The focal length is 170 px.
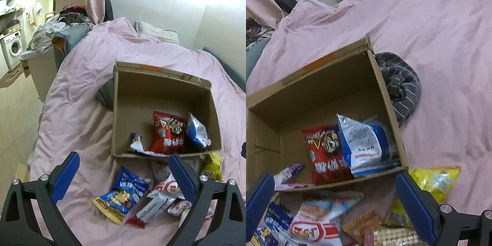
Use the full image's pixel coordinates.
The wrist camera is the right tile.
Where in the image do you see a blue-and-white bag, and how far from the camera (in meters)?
(364, 146), 0.241 meters

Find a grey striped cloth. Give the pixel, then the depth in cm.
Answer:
(403, 85), 32.3 cm

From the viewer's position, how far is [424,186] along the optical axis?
0.645 ft

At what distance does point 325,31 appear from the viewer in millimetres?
794

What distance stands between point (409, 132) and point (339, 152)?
129 millimetres

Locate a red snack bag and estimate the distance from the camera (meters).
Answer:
(326, 154), 0.283 meters

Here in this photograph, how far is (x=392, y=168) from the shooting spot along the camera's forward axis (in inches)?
9.32

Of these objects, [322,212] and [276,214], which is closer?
[322,212]

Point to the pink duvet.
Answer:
[480, 82]

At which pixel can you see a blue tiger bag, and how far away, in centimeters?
[269,229], 22.3 centimeters

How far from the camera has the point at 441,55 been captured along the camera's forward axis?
0.378m

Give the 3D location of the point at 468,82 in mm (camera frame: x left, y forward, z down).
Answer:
(-212, 307, -83)

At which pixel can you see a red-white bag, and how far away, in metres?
[317,229], 0.185 metres

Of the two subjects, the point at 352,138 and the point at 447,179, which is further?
the point at 352,138

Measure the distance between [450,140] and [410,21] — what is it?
482 millimetres

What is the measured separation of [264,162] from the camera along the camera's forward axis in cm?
30.3

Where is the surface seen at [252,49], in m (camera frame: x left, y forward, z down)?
(0.549, 0.636, -0.373)

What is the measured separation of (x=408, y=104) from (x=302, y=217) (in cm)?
26.2

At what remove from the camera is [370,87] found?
33.8cm

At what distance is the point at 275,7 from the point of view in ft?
2.714

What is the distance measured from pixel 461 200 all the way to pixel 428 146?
10.6 centimetres

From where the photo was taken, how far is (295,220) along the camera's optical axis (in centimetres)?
20.5

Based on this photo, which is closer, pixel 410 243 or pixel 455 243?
pixel 455 243
